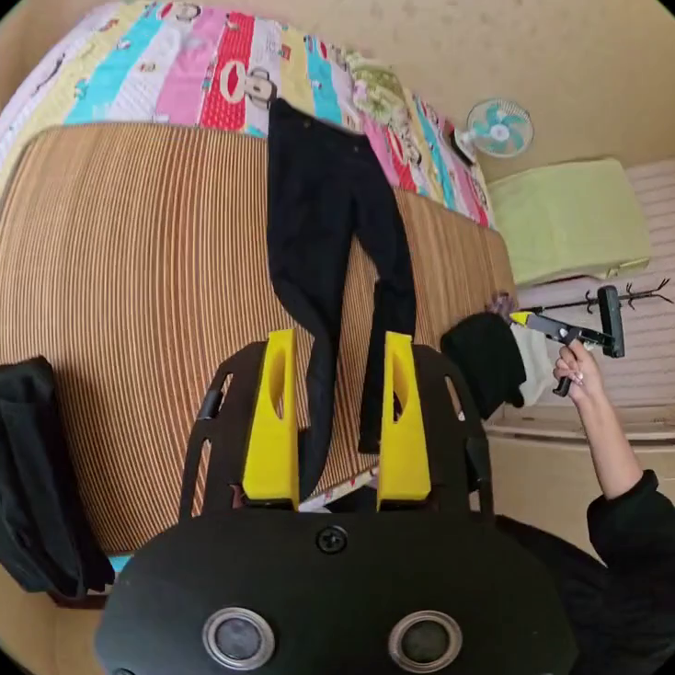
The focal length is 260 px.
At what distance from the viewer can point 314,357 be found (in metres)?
0.591

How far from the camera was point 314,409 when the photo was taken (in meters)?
0.568

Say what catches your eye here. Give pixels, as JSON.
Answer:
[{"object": "quilt", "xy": [201, 67]}, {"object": "folded black garment", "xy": [10, 467]}, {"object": "fan", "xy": [498, 129]}]

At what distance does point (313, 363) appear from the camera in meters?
0.589

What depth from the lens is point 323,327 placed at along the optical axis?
59.8 cm

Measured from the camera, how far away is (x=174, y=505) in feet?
1.319

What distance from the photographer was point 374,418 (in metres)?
0.660

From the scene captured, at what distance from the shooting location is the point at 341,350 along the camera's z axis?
0.657m
